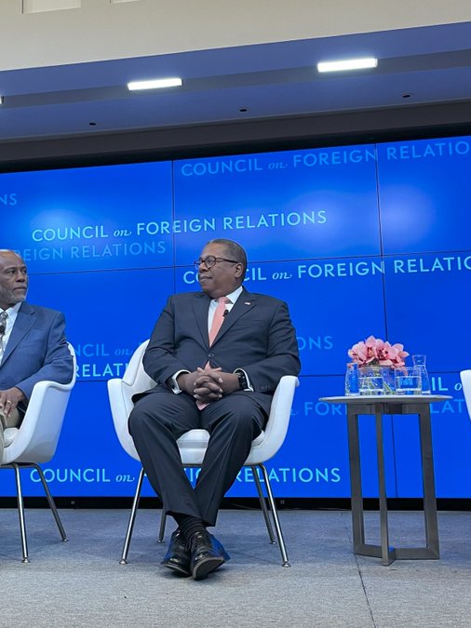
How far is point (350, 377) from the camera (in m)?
3.102
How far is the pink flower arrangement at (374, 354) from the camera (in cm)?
305.9
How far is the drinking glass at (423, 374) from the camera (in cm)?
306.8
